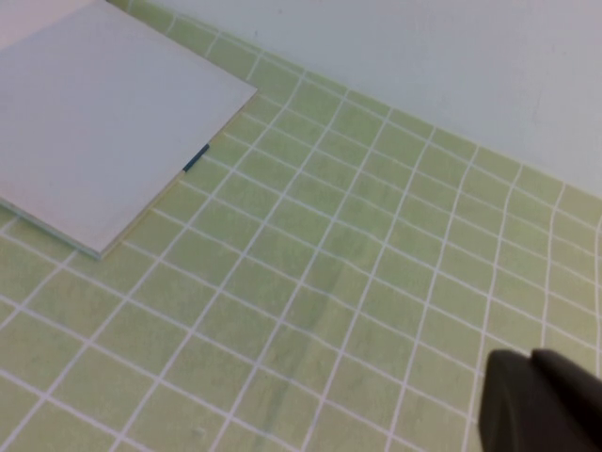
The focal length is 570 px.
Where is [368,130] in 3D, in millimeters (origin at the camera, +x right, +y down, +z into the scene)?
(71, -110, 579)

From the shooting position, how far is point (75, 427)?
1.040 feet

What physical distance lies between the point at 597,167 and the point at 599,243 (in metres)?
0.079

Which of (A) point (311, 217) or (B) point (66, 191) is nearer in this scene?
(B) point (66, 191)

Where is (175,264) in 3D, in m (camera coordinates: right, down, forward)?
(-0.088, 0.018, 0.408)

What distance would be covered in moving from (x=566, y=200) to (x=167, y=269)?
42.0 centimetres

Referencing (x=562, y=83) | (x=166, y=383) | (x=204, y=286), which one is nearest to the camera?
(x=166, y=383)

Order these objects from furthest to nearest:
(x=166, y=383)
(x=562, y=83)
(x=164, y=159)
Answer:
1. (x=562, y=83)
2. (x=164, y=159)
3. (x=166, y=383)

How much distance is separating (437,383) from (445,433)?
36mm

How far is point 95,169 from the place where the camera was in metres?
0.441

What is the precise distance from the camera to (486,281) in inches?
19.34

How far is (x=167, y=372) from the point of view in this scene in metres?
0.353

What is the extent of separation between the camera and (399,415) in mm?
380

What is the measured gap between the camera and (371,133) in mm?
577

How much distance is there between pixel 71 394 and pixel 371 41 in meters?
0.418

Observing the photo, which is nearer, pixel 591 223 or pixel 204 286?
pixel 204 286

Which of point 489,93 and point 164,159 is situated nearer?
point 164,159

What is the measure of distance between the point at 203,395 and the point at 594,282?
38.1cm

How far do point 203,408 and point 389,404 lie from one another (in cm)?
12.5

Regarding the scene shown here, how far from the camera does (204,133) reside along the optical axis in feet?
1.660

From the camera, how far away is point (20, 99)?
0.466 meters

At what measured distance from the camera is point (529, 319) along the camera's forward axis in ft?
1.558

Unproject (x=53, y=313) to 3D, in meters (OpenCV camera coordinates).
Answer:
(-0.152, 0.046, 0.357)
